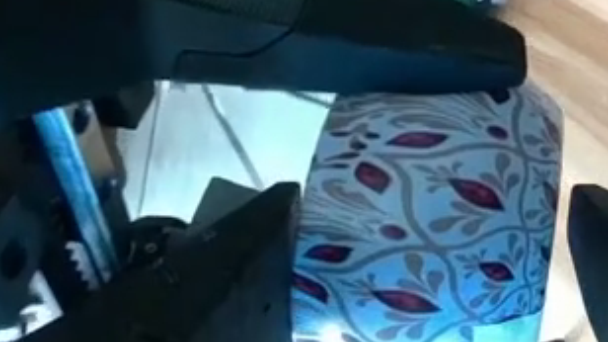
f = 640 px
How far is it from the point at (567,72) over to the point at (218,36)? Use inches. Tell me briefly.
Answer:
The 3D distance between the point at (567,72) and the point at (218,36) comes to 18.2 inches.
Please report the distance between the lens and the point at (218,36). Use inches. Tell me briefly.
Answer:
The point at (218,36) has a depth from the camera of 3.8 inches.
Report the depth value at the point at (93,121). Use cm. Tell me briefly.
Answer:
The estimated depth of the point at (93,121) from the camera is 15.2 centimeters.
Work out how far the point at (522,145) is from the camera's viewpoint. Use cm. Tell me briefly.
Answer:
The estimated depth of the point at (522,145) from the camera is 9.4 centimeters.
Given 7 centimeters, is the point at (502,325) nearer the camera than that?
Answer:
No.
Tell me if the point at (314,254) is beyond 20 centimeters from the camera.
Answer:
No.
